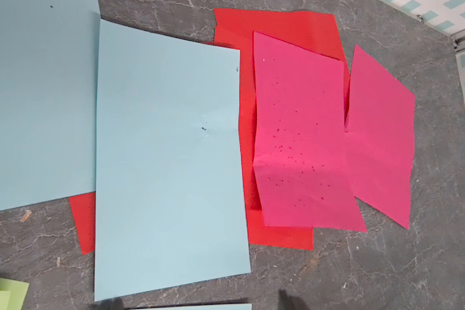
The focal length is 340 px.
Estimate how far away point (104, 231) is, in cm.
26.3
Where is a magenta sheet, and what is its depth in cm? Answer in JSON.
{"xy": [306, 194], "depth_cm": 36.6}
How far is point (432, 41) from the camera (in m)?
0.612
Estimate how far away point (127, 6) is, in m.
0.318
